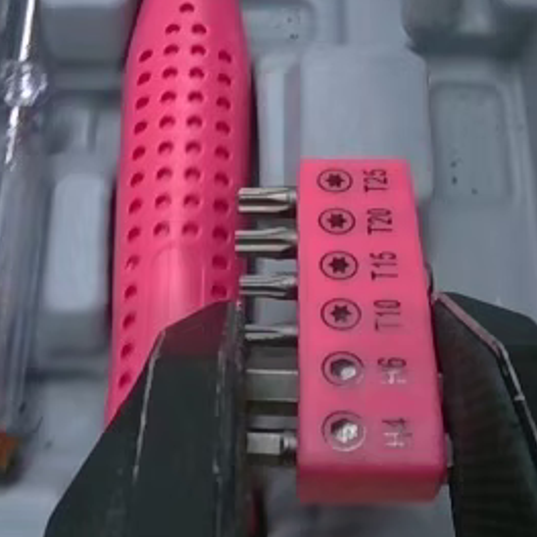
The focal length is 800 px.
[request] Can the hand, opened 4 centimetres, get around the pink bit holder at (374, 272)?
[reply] yes
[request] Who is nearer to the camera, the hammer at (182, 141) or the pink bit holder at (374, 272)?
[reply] the pink bit holder
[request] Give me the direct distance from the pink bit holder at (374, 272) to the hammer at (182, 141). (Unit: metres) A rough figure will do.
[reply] 0.05 metres
